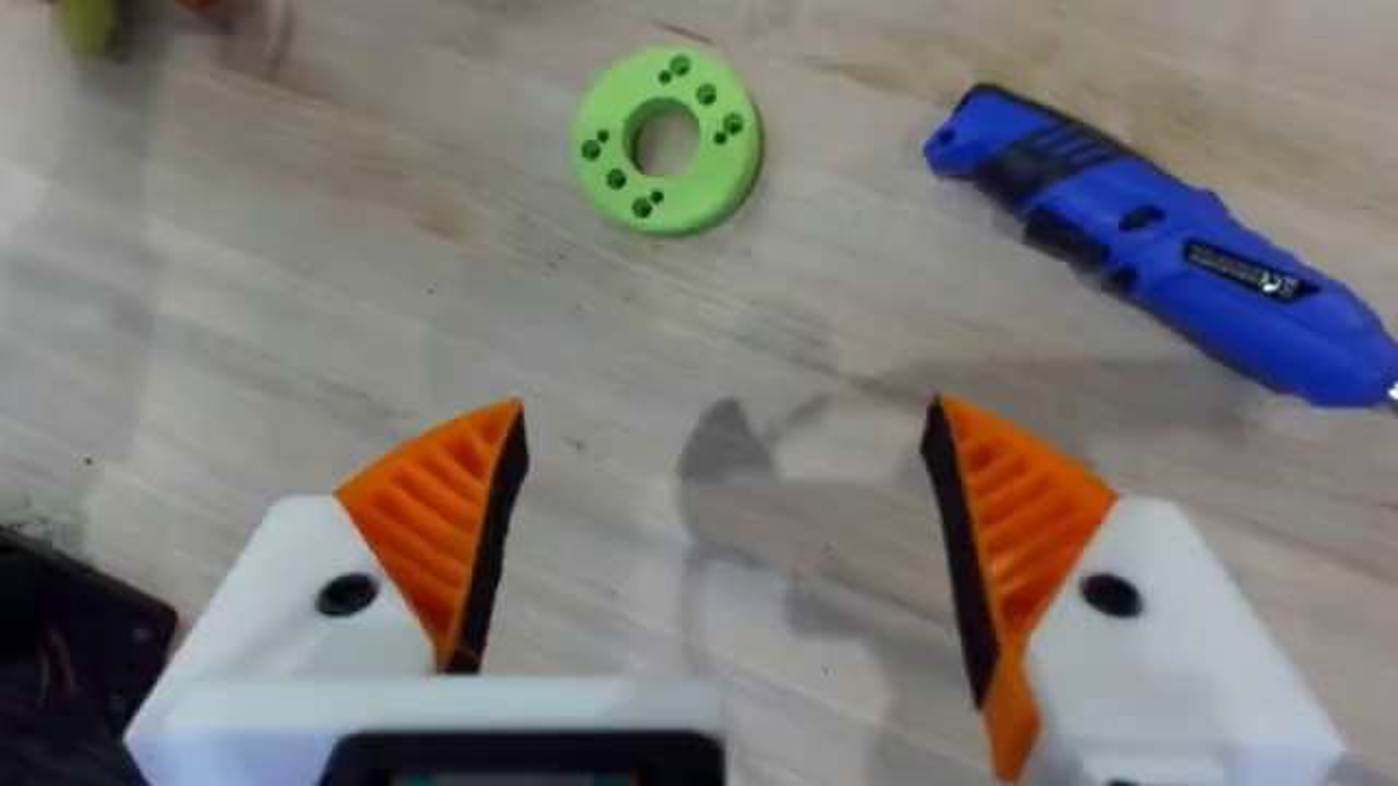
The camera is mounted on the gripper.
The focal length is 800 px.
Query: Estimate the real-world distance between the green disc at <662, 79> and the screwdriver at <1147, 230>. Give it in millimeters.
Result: About 221 millimeters
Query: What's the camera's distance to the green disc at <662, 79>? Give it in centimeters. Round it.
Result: About 38 centimeters
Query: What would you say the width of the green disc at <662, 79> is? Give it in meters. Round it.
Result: About 0.09 meters
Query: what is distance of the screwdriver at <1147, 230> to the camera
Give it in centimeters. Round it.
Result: About 31 centimeters
